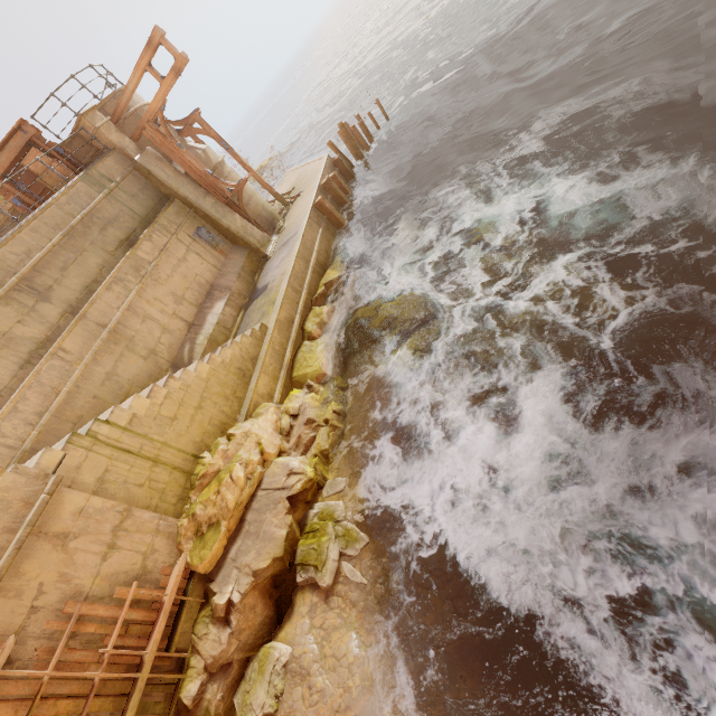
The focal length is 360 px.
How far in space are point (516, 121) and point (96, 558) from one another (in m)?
16.0

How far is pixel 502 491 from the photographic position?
5621 millimetres

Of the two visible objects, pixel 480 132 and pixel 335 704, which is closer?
pixel 335 704

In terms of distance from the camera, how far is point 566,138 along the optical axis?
9.84 m

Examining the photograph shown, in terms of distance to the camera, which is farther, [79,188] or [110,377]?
[79,188]

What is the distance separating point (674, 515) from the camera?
169 inches

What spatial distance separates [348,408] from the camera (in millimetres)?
8773

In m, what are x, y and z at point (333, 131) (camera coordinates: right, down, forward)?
(-2.14, -20.19, 31.91)

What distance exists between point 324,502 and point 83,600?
398 centimetres

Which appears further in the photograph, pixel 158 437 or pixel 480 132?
pixel 480 132

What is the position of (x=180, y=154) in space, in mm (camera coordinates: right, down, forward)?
(-6420, -7351, 12961)

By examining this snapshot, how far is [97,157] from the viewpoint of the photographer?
40.2 ft

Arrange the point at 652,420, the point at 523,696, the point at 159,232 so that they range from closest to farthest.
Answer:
the point at 523,696
the point at 652,420
the point at 159,232

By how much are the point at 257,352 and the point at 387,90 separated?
26.4 metres

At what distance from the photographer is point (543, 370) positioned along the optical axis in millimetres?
6117

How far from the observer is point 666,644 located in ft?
12.5

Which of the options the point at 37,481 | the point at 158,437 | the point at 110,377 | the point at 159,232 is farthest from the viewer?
the point at 159,232

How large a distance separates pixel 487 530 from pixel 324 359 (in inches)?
237

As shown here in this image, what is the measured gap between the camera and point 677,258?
5945 mm

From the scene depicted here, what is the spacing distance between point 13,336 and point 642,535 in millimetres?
12240

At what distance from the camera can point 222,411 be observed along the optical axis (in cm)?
831

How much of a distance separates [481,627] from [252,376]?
705 centimetres

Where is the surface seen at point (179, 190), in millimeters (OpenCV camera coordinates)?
(-6375, -5975, 12789)
